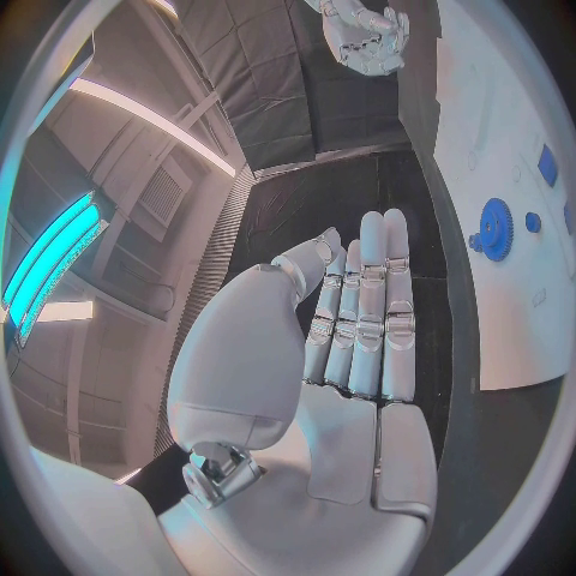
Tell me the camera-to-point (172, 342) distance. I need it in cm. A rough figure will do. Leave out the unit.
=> 124
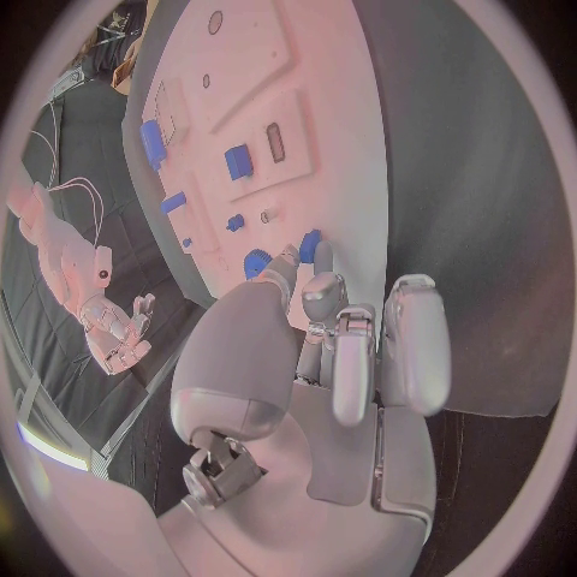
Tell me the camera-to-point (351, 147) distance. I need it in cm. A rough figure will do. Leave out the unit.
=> 9
